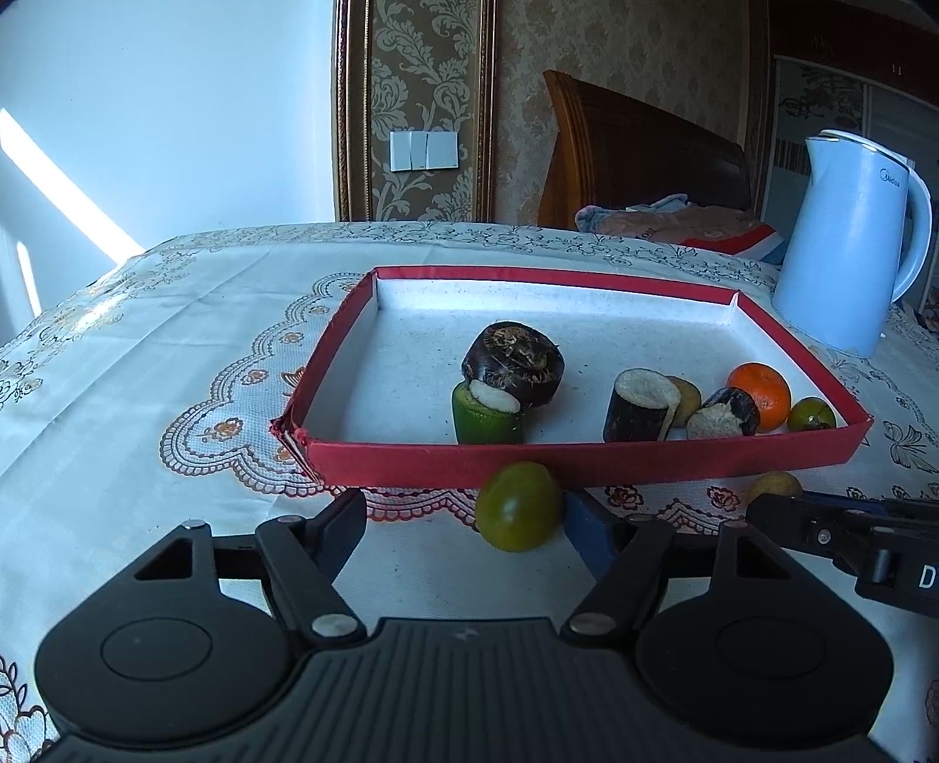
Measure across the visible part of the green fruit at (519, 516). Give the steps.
Real span ≈ 3.2 cm
Edge pixels: (519, 462), (519, 552)
Apparent span = 552 - 462 = 90 px
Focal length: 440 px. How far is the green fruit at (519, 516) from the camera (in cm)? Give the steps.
Distance from the camera = focal length * real span / apparent span = 440 * 3.2 / 90 = 15.6 cm
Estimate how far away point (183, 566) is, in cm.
7.7
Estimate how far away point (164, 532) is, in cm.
15.2
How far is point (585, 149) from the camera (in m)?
1.067
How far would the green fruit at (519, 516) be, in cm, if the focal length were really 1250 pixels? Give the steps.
Distance from the camera = focal length * real span / apparent span = 1250 * 3.2 / 90 = 44.4 cm
